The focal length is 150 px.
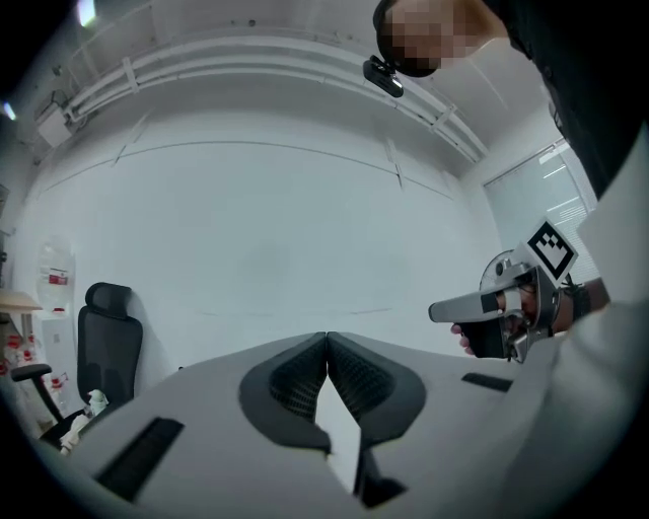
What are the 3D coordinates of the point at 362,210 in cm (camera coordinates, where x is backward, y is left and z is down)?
(-96.6, -25.0, -32.4)

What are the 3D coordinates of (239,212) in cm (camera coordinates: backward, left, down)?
(-74.0, 45.3, -25.2)

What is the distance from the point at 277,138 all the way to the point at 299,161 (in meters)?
0.286

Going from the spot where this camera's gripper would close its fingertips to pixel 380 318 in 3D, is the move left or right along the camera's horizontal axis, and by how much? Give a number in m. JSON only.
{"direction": "right", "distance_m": 0.323}

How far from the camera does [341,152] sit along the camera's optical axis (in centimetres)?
104.2

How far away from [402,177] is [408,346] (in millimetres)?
1339

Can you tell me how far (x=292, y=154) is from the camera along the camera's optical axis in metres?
0.913

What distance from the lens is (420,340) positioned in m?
0.890

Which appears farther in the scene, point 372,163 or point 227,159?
point 372,163

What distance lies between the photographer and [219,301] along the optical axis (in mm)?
626

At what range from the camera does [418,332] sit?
89.6cm

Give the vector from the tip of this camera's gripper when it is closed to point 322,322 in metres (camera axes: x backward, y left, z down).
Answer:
(-0.633, 0.016, 0.270)

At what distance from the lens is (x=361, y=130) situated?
48.59 inches

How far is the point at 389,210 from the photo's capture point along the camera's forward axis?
3.420 feet

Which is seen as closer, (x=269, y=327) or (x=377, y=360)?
(x=377, y=360)

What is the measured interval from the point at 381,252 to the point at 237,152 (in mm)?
1151

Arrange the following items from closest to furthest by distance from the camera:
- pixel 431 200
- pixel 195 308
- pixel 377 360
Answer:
pixel 377 360 → pixel 195 308 → pixel 431 200

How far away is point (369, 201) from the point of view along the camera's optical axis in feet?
3.291

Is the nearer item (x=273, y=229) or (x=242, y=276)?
(x=242, y=276)

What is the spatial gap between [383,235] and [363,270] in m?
0.294

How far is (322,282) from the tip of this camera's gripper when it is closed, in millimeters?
684

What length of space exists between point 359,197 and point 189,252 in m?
1.062

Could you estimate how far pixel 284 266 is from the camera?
752 mm

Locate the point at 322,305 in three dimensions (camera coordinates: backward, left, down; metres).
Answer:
(-0.763, 0.008, 0.237)

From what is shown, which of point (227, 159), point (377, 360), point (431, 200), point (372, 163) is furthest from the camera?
point (431, 200)

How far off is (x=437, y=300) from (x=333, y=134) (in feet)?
5.282

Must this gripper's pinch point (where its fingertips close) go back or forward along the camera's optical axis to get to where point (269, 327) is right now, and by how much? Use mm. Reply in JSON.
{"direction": "forward", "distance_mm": 556}
